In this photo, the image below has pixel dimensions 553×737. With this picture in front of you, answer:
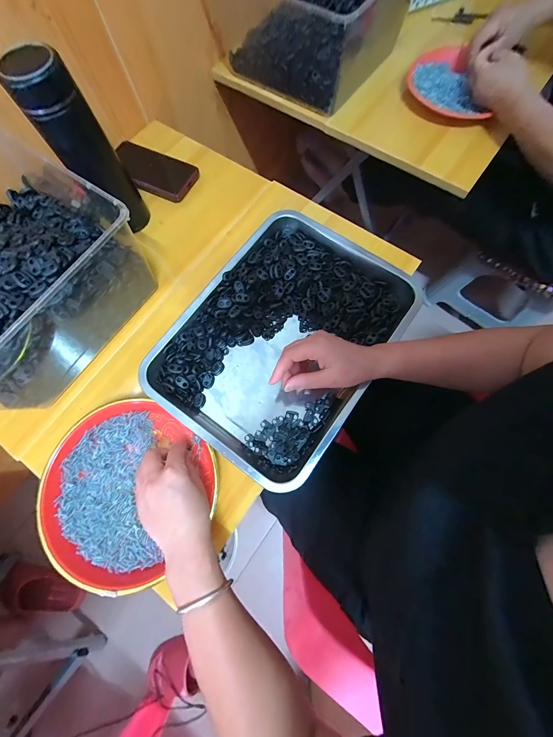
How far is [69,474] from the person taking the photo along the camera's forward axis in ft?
1.229

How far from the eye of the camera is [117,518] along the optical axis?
0.358m

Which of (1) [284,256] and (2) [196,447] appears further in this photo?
(1) [284,256]

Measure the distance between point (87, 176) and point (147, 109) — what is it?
0.503 meters

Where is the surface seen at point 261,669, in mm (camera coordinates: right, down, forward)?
(-14, 274, 253)

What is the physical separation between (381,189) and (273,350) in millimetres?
799

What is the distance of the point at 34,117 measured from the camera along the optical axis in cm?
34.2

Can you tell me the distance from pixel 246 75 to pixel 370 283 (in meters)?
0.649

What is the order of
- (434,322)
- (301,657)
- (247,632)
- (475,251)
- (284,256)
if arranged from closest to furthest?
(247,632) < (301,657) < (284,256) < (475,251) < (434,322)

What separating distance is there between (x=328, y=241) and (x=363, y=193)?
2.237 ft

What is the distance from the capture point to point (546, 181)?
628 mm

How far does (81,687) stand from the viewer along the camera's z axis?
799mm

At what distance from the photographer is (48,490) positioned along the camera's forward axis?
365mm

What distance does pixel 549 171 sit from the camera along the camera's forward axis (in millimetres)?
598

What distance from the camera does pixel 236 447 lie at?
0.363 meters

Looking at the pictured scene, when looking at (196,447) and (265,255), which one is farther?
(265,255)

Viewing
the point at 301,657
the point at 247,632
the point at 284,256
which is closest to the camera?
the point at 247,632

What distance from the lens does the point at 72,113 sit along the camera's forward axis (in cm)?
36.1

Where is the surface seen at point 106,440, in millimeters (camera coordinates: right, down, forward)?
(-235, 100, 386)

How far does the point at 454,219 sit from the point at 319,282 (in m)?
0.605

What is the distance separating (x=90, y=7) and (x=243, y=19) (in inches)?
24.91

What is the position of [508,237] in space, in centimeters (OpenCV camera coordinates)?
(62.0, -35.0, 74.4)

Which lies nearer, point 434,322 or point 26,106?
point 26,106
